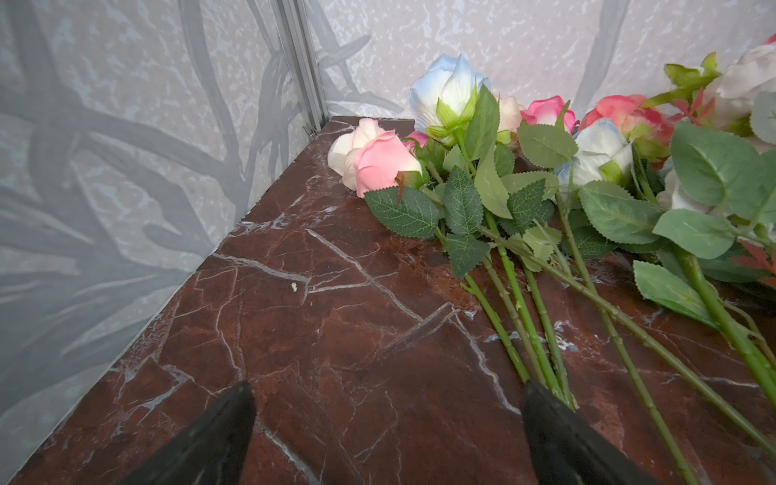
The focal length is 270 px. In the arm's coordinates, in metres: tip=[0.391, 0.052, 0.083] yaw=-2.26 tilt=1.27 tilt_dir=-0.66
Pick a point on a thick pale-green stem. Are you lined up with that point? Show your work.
Thick pale-green stem: pixel (683, 465)
Spot straight below the gripper: (397, 448)
Error right in the picture ≈ 0.137 m
Error up in the picture ≈ -0.010 m
Picture right, in the arm's axes = (cos(yaw), sin(yaw)) = (cos(-2.26), sin(-2.26)) = (-0.636, -0.772)
Picture up, in the arm's axes = (-sin(yaw), cos(yaw)) = (0.772, -0.636)
Move = error right × picture right + error up × picture up = 0.137 × (-0.636, -0.772) + (-0.010) × (0.772, -0.636) = (-0.095, -0.099) m
New position = tip + move = (0.391, 0.052) + (-0.095, -0.099) = (0.296, -0.047) m
Distance to move = √((-0.095)² + (-0.099)²) = 0.137 m
Lined up (within 0.02 m)? 0.137 ≥ 0.02, so no
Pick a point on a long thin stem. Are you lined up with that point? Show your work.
Long thin stem: pixel (615, 312)
Spot straight below the gripper: (397, 448)
Error right in the picture ≈ 0.132 m
Error up in the picture ≈ 0.053 m
Picture right, in the arm's axes = (cos(yaw), sin(yaw)) = (cos(-2.26), sin(-2.26)) = (-0.636, -0.772)
Picture up, in the arm's axes = (-sin(yaw), cos(yaw)) = (0.772, -0.636)
Move = error right × picture right + error up × picture up = 0.132 × (-0.636, -0.772) + 0.053 × (0.772, -0.636) = (-0.043, -0.136) m
New position = tip + move = (0.391, 0.052) + (-0.043, -0.136) = (0.348, -0.084) m
Distance to move = √((-0.043)² + (-0.136)²) = 0.143 m
Lined up (within 0.02 m)? 0.143 ≥ 0.02, so no
